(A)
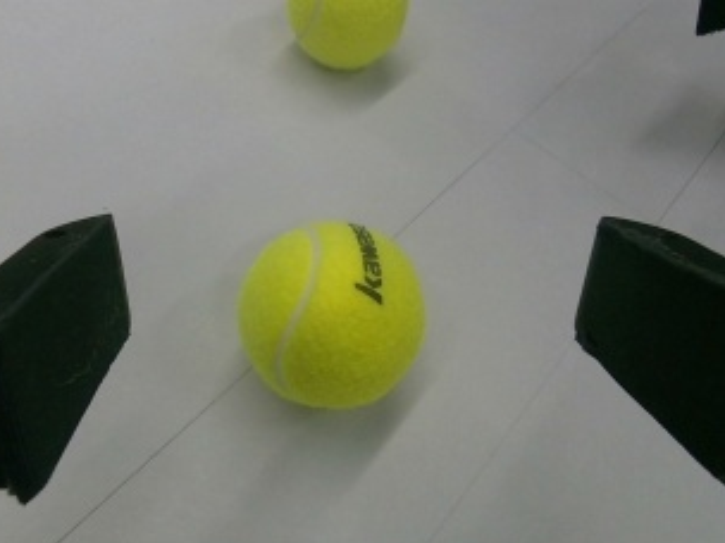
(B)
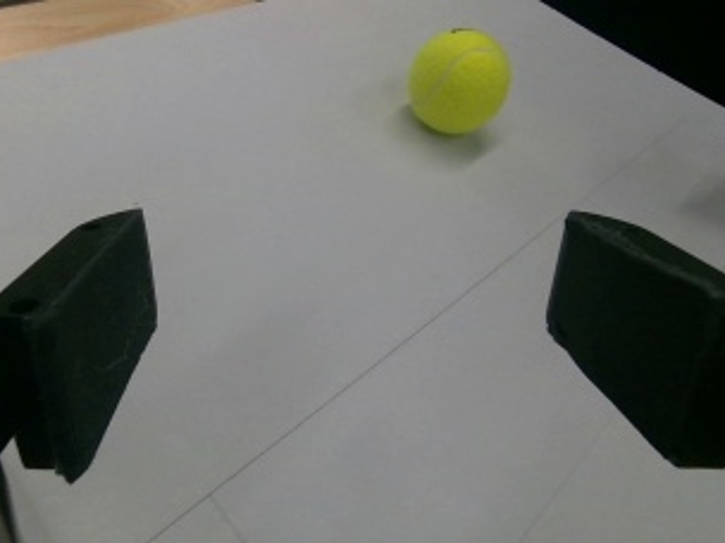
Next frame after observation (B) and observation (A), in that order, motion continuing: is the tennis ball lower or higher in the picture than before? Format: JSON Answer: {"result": "lower"}
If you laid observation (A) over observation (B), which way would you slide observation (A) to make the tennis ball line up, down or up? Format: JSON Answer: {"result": "up"}
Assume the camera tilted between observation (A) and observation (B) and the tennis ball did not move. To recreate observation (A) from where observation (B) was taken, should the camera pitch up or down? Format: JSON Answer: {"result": "up"}
